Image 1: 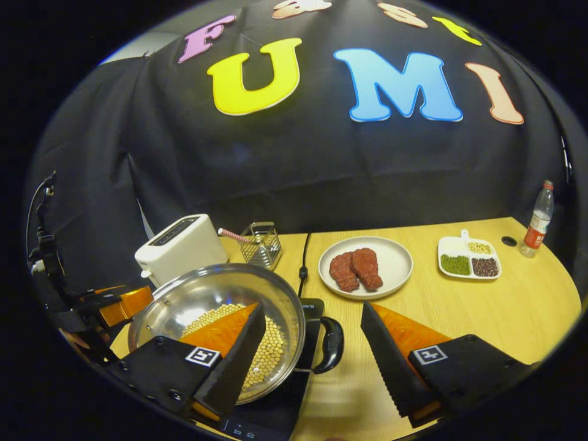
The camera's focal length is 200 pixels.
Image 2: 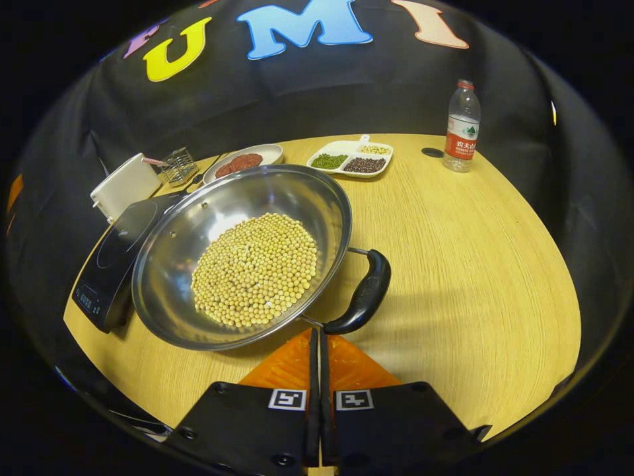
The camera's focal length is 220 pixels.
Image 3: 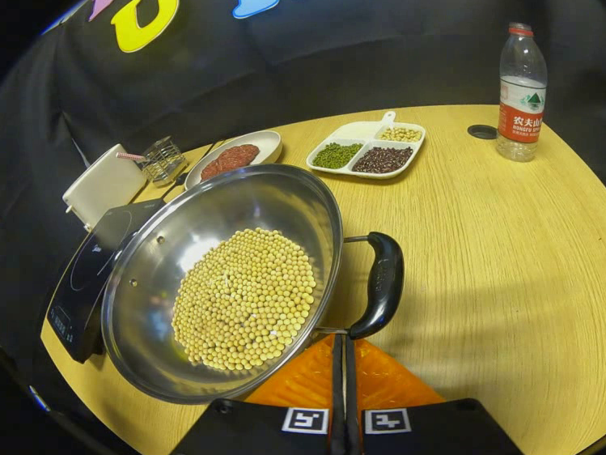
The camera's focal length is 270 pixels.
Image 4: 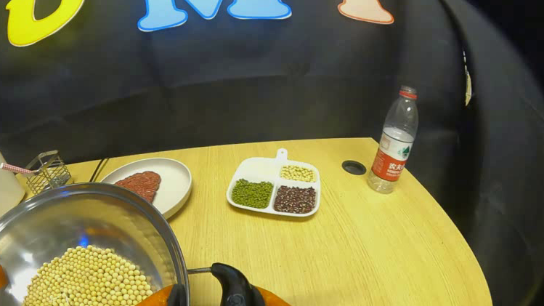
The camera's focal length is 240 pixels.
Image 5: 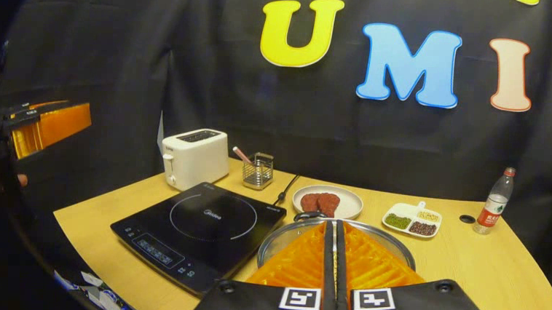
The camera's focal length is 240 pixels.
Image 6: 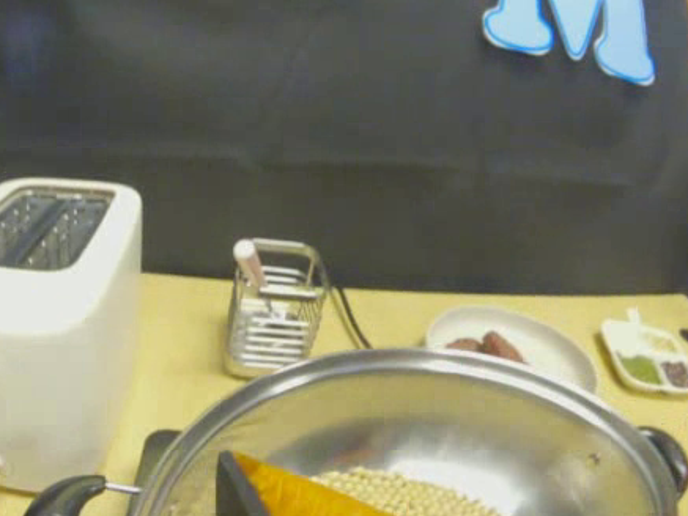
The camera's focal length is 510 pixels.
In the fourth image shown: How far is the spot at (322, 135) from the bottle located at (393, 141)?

About 0.291 m

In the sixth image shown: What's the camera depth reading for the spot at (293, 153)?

About 0.605 m

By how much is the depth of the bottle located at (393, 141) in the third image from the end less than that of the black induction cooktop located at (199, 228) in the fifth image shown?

0.074 m

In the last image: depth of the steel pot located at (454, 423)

About 0.297 m

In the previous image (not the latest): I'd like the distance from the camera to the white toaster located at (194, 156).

About 0.650 m

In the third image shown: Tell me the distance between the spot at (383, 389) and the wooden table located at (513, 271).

About 0.168 m

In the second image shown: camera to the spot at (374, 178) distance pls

About 0.362 m

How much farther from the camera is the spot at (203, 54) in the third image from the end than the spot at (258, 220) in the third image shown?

0.194 m

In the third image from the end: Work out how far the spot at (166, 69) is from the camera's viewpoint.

About 0.492 m

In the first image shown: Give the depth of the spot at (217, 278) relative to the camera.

About 0.298 m

